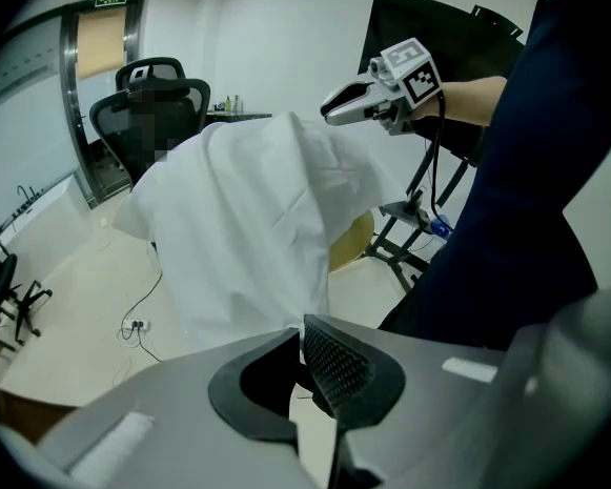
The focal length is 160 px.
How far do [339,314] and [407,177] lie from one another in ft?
3.66

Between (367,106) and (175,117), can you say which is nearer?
(367,106)

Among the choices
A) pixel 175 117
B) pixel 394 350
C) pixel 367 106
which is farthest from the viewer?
pixel 175 117

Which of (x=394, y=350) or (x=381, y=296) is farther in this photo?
(x=381, y=296)

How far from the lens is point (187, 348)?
658mm

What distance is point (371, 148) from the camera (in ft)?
3.44

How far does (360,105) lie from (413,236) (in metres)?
1.07

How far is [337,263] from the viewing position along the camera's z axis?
1.091ft

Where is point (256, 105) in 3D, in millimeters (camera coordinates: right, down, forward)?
(-487, -1407, 1242)

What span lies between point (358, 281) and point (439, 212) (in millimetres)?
718

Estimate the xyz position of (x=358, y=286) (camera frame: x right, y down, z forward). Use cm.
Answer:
(39.2, 31.3, 113.3)

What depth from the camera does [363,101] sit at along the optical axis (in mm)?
186

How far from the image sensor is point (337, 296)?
3.480 ft

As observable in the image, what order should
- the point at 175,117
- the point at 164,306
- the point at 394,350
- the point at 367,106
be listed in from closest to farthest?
the point at 394,350
the point at 367,106
the point at 175,117
the point at 164,306

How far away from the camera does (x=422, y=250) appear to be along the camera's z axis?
126.3cm

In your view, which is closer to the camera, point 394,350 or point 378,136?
point 394,350

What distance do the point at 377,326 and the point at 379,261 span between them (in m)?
0.56

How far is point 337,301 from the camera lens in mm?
1035

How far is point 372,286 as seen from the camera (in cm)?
114.7

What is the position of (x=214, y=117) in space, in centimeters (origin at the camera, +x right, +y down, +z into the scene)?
(-75.4, -106.5, 98.1)

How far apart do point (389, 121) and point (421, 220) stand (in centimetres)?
71.7

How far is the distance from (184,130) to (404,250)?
1527 millimetres

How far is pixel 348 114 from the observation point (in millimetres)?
206
